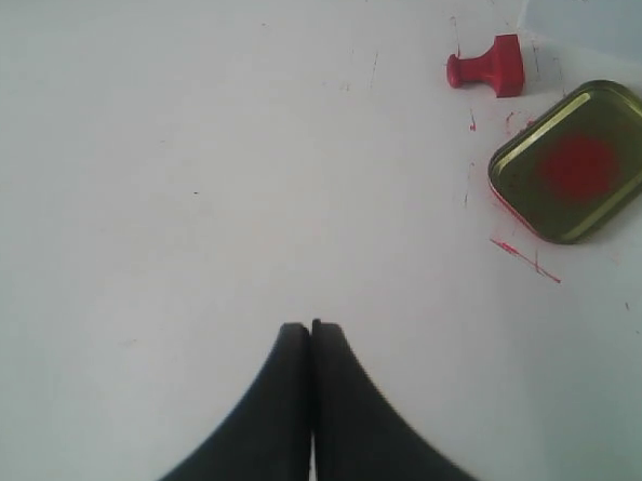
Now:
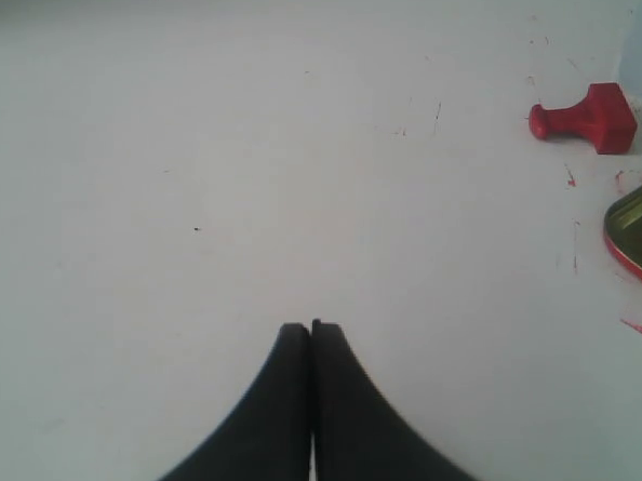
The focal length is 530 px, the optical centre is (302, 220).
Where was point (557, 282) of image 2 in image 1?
[452, 215]
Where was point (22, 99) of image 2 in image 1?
[26, 79]
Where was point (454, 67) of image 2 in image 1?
[390, 9]
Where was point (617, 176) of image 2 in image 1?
[508, 118]
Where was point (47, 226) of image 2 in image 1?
[87, 203]
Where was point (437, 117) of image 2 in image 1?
[374, 68]
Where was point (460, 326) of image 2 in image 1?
[386, 255]
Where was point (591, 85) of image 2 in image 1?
[496, 37]
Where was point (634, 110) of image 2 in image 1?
[532, 51]
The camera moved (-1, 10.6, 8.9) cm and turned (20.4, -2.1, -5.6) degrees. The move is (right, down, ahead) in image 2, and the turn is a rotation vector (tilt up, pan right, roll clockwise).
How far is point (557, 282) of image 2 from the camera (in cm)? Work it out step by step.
Same point in image 1: (452, 215)
Lens distortion: small
Without the rotation = (452, 215) rotated by (-20.4, 2.1, 5.6) degrees = (475, 430)
Parallax in y = 430 - 282 = 148 px
Pixels from centre = 430 - 220 = 210 px
Depth = (focal length · move down - pixels from centre · move ahead) / parallax = (530 · 10.6 - 210 · 8.9) / 148 = (5618 - 1869) / 148 = 3749 / 148 = 25.3 cm
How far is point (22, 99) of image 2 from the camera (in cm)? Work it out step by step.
Same point in image 1: (26, 79)
Lens distortion: small
Without the rotation = (26, 79) rotated by (-20.4, 2.1, 5.6) degrees = (65, 248)
Parallax in y = 248 - 99 = 149 px
Pixels from centre = 248 - 220 = 28 px
Depth = (focal length · move down - pixels from centre · move ahead) / parallax = (530 · 10.6 - 28 · 8.9) / 149 = (5618 - 249.2) / 149 = 5368.8 / 149 = 36.0 cm
